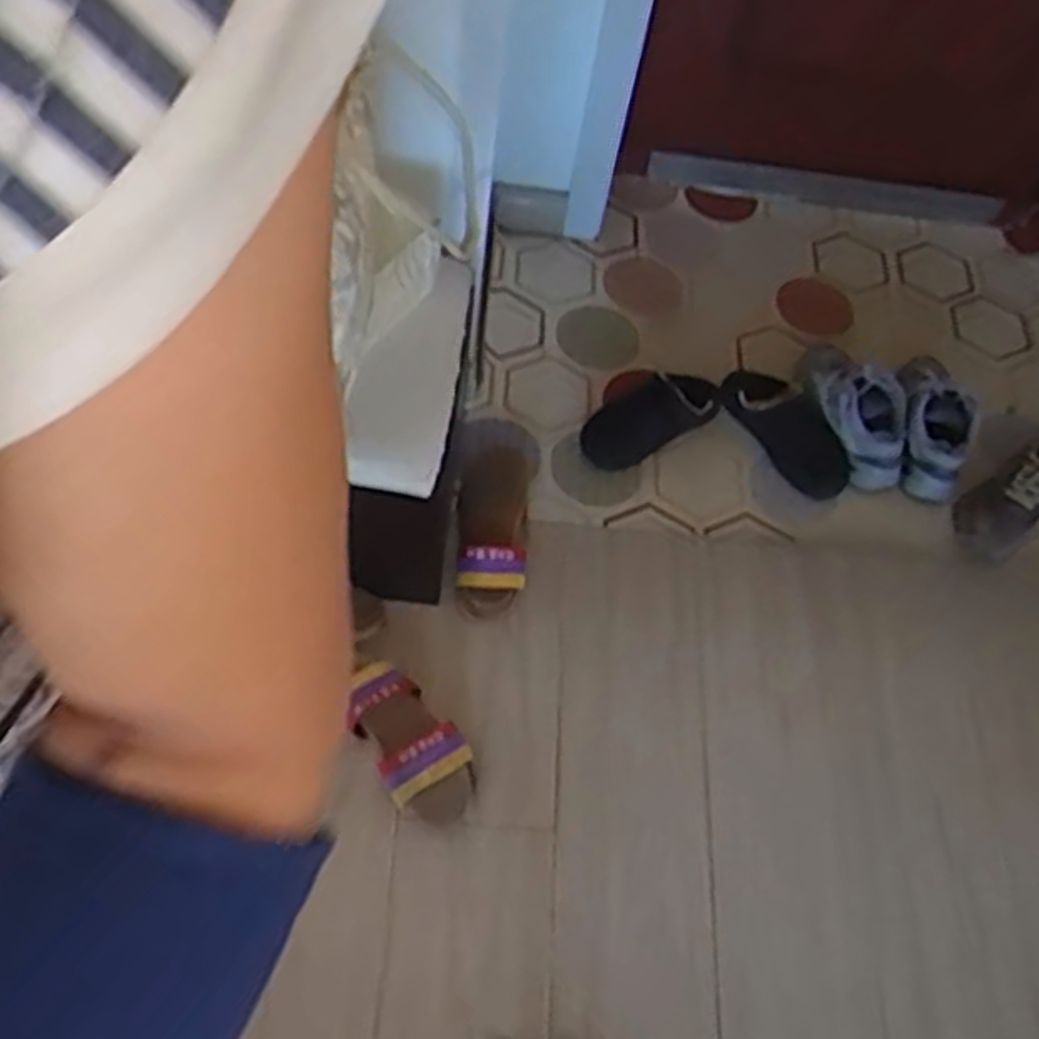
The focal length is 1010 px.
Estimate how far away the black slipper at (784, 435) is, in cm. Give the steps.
Opposite edges: (737, 369), (839, 494)
Physical size parallel to the image plane ≈ 26.0 cm
Size in the image = √((839 − 737)² + (494 − 369)²) = 161 px
Depth = focal length × physical size ÷ size in the image = 1010 × 26.0 ÷ 161 = 163.1 cm
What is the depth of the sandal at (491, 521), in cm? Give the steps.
Opposite edges: (495, 445), (488, 615)
Physical size parallel to the image plane ≈ 25.0 cm
Size in the image = √((495 − 488)² + (615 − 445)²) = 170 px
Depth = focal length × physical size ÷ size in the image = 1010 × 25.0 ÷ 170 = 148.5 cm
